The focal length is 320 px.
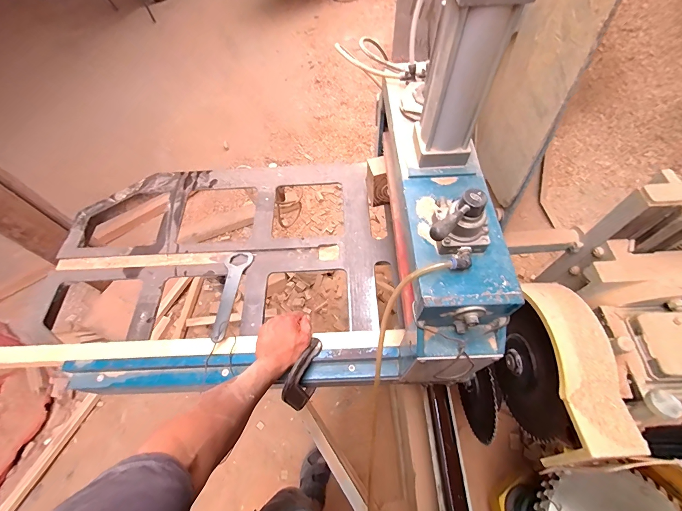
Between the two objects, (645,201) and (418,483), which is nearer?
(645,201)

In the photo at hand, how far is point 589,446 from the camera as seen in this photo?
0.346 meters

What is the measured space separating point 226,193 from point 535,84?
6.236 feet

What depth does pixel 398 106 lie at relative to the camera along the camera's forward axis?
0.569m

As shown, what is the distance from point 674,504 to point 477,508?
520 millimetres

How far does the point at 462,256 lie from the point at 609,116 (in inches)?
97.43

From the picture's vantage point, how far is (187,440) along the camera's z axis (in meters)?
0.347

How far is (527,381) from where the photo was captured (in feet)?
1.591

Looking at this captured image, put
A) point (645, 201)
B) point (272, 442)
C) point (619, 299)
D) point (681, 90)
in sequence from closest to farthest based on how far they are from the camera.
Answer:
point (645, 201)
point (619, 299)
point (272, 442)
point (681, 90)

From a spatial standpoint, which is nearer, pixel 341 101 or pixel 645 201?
pixel 645 201

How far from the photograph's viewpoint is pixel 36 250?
120.7 centimetres

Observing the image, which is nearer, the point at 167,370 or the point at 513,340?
the point at 513,340

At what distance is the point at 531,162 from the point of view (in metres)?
0.406

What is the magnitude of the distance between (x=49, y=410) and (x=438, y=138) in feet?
6.458

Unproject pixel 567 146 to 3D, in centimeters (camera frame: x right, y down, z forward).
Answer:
(143.9, -69.3, 200.8)

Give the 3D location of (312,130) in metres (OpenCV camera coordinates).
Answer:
(-0.205, -0.891, 2.262)

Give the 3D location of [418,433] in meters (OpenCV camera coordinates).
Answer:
(0.195, 0.449, 0.800)

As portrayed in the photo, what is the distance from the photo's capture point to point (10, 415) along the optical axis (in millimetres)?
1462

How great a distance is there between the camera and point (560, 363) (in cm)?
38.4

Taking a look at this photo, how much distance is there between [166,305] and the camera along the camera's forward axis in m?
1.591

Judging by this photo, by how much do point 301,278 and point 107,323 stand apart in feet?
3.265

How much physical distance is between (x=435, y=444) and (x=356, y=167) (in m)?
0.730

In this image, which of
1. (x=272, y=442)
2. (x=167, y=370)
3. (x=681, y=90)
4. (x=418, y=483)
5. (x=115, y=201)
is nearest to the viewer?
(x=167, y=370)
